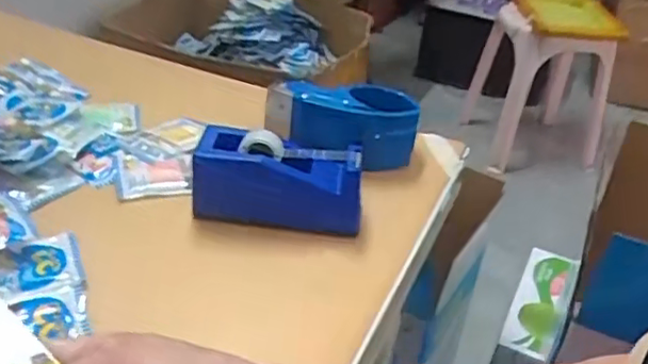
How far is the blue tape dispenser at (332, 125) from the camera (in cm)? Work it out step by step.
Edge pixels: (265, 112), (416, 134)
Physical size ≈ 16.2 cm
Apparent size = √((416 - 265)² + (134 - 112)²) = 153 px
Focal length ≈ 650 px
Distance = focal length · physical size / apparent size = 650 · 16.2 / 153 = 68.8 cm
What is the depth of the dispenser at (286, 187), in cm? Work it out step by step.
Edge pixels: (192, 170), (361, 190)
Physical size ≈ 15.2 cm
Apparent size = √((361 - 192)² + (190 - 170)²) = 170 px
Distance = focal length · physical size / apparent size = 650 · 15.2 / 170 = 58.1 cm
